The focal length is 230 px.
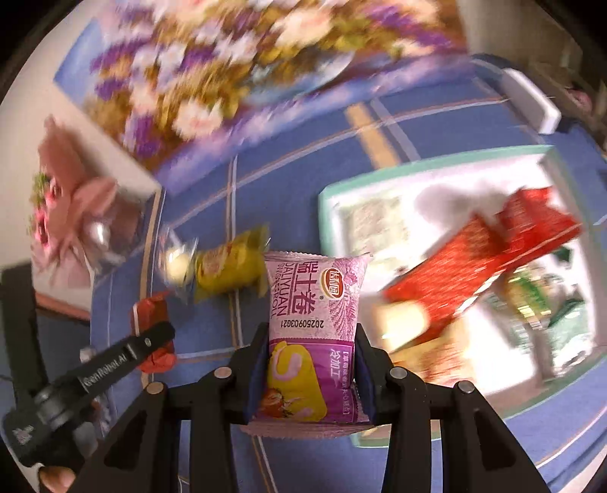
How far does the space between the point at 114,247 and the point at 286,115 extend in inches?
16.74

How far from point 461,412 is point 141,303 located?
0.771 ft

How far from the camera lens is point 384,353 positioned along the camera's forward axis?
3.50 inches

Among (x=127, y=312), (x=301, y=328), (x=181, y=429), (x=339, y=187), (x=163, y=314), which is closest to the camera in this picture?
(x=301, y=328)

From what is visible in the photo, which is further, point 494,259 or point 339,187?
point 339,187

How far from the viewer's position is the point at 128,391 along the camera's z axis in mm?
309

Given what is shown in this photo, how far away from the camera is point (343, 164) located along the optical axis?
25.5 cm

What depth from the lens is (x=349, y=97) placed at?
0.883 feet

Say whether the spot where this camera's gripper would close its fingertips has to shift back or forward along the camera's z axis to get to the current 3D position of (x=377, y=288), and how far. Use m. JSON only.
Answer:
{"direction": "forward", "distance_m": 0.069}

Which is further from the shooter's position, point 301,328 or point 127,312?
point 127,312

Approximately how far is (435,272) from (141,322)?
0.260m

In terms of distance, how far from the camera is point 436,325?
6.32 inches

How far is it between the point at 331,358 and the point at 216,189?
1.105ft

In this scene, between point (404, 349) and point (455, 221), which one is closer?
point (404, 349)

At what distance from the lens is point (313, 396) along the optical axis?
0.270ft

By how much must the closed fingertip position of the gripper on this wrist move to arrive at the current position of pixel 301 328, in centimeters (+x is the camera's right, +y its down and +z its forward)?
(-0.3, -1.1, -3.5)

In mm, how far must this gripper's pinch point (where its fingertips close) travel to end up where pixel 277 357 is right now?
41

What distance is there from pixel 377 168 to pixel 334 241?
0.101 meters

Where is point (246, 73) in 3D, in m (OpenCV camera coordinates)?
(-0.082, -0.262, 0.225)

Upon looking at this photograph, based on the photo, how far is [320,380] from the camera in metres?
0.085

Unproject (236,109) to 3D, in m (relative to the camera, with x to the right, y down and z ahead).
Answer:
(-0.103, -0.230, 0.272)

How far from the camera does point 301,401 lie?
0.082m

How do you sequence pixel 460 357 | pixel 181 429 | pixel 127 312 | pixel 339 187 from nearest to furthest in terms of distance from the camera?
pixel 460 357 → pixel 339 187 → pixel 181 429 → pixel 127 312

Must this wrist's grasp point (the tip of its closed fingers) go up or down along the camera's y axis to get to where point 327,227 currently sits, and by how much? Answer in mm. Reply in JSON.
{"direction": "up", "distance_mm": 72}

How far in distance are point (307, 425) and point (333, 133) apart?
0.318m

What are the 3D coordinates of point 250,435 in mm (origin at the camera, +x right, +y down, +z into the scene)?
(-63, 189, 206)

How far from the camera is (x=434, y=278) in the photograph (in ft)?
0.559
